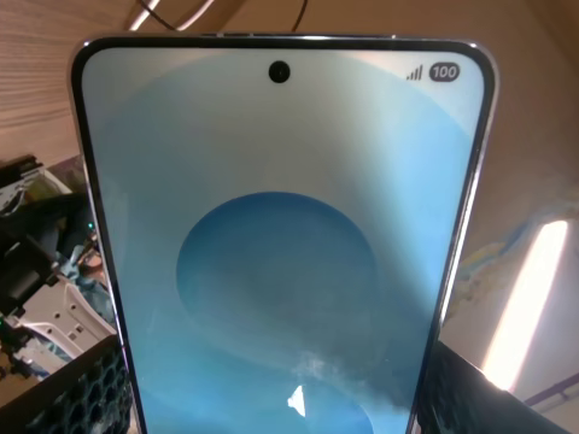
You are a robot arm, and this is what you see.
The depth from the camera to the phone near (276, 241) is 8.0 centimetres.
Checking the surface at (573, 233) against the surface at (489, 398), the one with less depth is the surface at (489, 398).
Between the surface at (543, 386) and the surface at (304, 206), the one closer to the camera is the surface at (304, 206).
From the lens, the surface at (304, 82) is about 6.7 centimetres away.
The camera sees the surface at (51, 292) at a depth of 44.5 centimetres.
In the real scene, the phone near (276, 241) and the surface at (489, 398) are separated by 4.6 centimetres, point to point.
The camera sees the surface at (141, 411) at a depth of 9.6 centimetres.
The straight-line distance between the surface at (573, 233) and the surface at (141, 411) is 338.6 centimetres.
